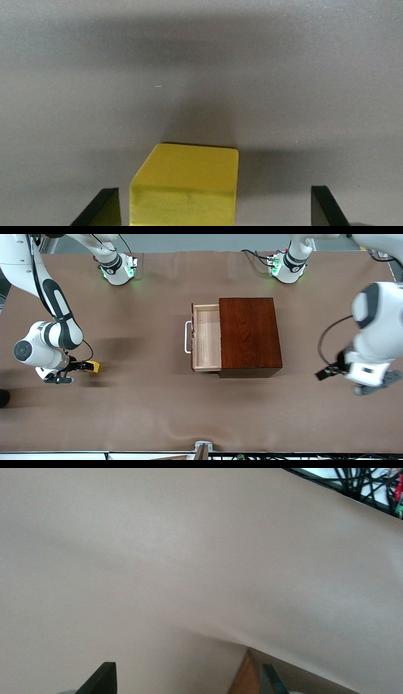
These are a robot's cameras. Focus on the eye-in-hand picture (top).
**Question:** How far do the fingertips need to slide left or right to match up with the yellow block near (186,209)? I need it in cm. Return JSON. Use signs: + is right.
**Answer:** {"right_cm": -1.2}

